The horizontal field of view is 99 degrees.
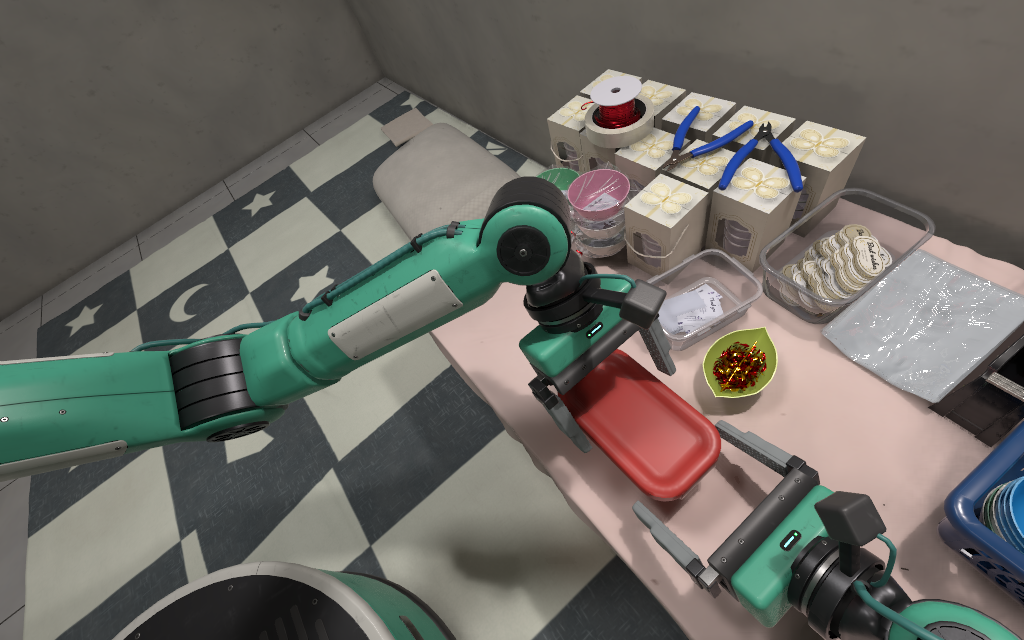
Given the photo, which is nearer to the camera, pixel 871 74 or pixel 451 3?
pixel 871 74

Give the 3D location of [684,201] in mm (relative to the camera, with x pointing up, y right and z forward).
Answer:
(147, 215, 544)

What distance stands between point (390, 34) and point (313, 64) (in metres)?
0.41

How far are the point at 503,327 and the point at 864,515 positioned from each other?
1.506ft

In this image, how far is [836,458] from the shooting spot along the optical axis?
17.74 inches

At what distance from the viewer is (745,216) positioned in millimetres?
533

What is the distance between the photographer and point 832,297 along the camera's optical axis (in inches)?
20.74

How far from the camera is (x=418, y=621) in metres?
0.61

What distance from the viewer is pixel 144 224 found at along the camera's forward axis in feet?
5.84

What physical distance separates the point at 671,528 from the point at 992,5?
0.60m

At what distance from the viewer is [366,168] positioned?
5.236 ft

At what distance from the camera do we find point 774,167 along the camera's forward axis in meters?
0.54

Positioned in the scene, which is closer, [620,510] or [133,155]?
[620,510]

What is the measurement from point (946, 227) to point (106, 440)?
0.97 meters

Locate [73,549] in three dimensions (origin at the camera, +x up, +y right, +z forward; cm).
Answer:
(-52.8, -100.8, 100.5)

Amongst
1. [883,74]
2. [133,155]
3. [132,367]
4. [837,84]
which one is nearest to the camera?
[132,367]

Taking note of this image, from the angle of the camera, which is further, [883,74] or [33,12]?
[33,12]

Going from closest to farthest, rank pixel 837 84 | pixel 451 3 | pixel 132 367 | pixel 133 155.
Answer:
1. pixel 132 367
2. pixel 837 84
3. pixel 451 3
4. pixel 133 155

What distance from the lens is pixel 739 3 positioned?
60.4 cm

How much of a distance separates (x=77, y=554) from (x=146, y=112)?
146.3 centimetres

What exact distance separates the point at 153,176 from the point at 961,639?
233.1 cm

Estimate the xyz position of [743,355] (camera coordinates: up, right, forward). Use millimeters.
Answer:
(-42, 271, 512)

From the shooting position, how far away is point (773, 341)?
53.5cm
